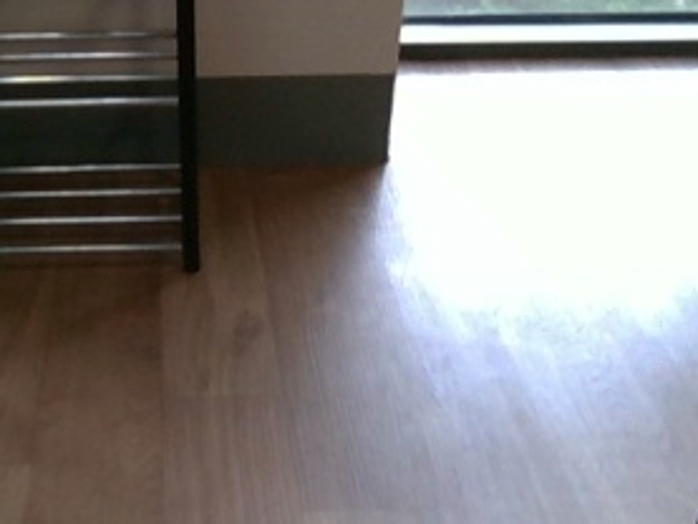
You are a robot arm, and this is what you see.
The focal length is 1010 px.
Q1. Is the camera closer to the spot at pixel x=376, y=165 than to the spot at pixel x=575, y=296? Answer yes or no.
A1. no

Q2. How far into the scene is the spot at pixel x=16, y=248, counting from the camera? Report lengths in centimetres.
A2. 101.2

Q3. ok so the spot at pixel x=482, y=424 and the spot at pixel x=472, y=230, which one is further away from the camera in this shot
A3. spot at pixel x=472, y=230

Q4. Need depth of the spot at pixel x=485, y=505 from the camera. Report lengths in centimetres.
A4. 80.2

